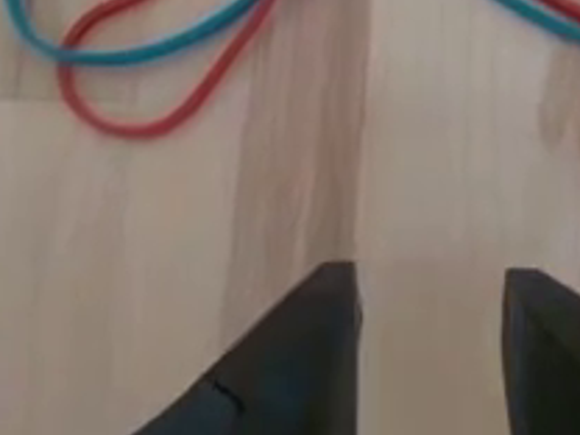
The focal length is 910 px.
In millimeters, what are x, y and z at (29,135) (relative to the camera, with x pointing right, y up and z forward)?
(-53, 17, 187)

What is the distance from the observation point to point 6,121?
18.9 cm

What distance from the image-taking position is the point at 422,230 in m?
0.169

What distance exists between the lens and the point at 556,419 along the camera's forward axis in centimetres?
8.5

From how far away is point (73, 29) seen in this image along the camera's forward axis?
18.7 centimetres

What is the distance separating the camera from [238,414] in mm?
69

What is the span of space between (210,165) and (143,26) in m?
0.033

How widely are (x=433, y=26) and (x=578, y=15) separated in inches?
1.08

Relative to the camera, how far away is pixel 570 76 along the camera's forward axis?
0.543 feet

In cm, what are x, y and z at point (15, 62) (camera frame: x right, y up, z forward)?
(-5.7, 3.3, 19.0)

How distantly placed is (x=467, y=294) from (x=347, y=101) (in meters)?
0.043

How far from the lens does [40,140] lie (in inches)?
7.35

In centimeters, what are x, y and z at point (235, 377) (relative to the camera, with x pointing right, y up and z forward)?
(-0.4, -1.3, 7.5)

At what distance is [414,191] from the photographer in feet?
0.557

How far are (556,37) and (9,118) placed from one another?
0.111m

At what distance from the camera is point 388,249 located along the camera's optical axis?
169 mm

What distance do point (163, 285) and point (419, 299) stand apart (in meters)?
0.049

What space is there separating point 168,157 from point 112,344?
1.48 inches
